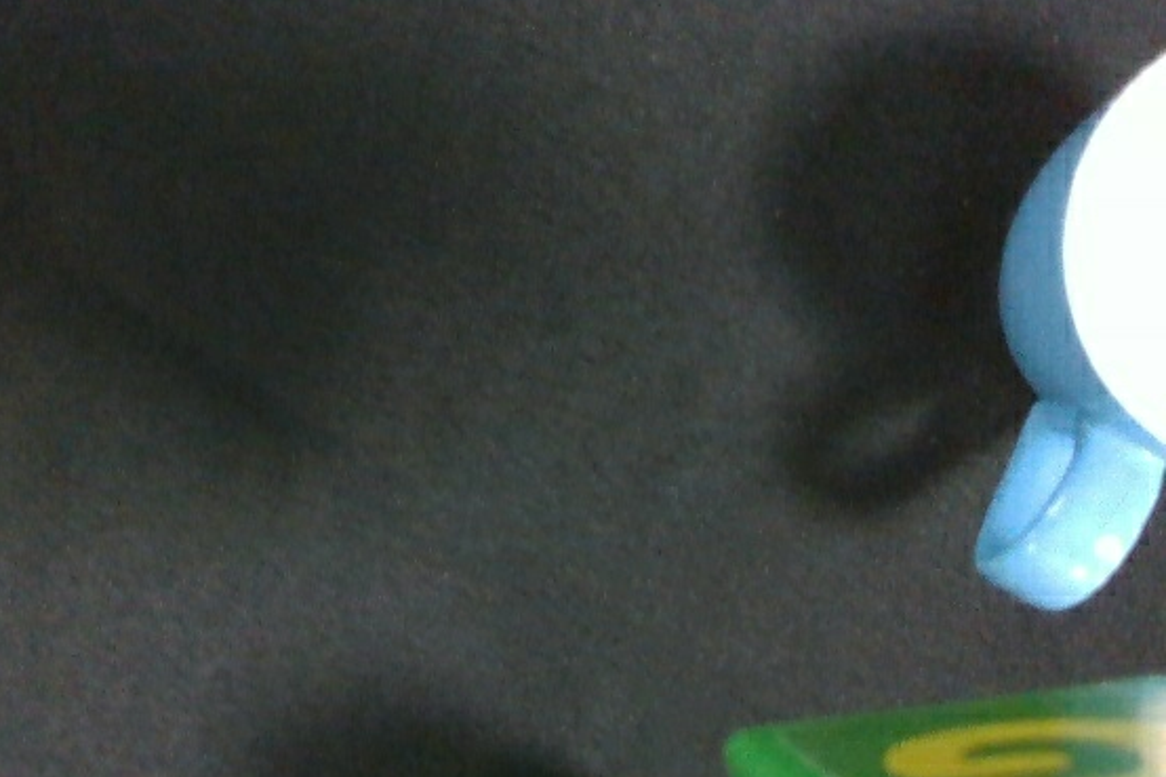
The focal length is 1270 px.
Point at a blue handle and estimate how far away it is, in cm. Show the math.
Pixel: (1078, 489)
Edge pixels: (1030, 603), (1107, 423)
Apparent size = sqrt((1107 - 1030)^2 + (603 - 423)^2) = 196 px
Actual size ≈ 2.7 cm
Distance from the camera = focal length * actual size / apparent size = 1270 * 2.7 / 196 = 17.5 cm
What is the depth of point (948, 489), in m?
0.221
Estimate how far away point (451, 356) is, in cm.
22.4
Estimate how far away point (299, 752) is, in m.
0.226
